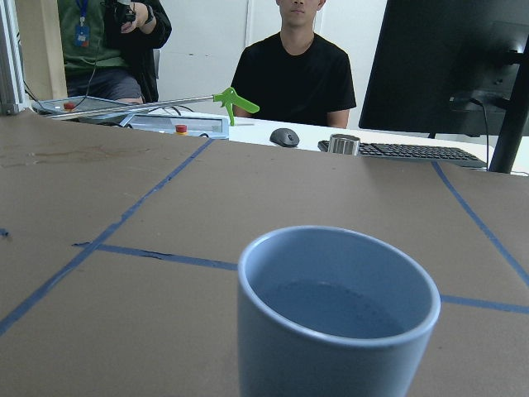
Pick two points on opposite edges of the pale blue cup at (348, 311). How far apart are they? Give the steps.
Physical size ≈ 7.2 cm
Endpoints: (238, 311), (439, 311)
Size in pixels = 439 - 238 = 201 px
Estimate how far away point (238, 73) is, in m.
1.57
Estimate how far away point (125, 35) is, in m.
1.67
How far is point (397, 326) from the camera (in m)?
0.17
